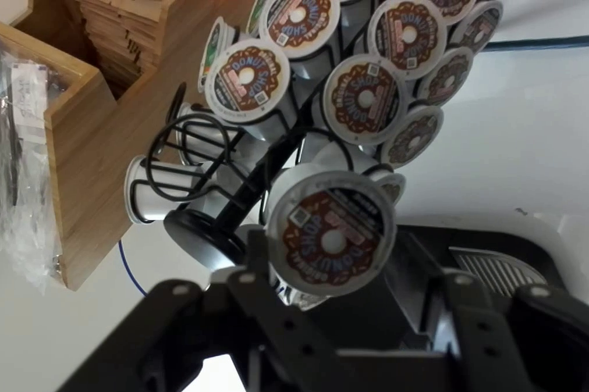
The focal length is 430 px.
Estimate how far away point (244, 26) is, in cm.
47.5
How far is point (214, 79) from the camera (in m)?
0.246
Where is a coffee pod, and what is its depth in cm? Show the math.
Pixel: (248, 96)
Edges: (213, 63), (295, 106)
Size in the image = √((295 - 213)² + (106 - 63)²) = 93 px
Actual size ≈ 5.4 cm
Depth = focal length · actual size / size in the image = 430 · 5.4 / 93 = 25.0 cm
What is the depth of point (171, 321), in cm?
10.3
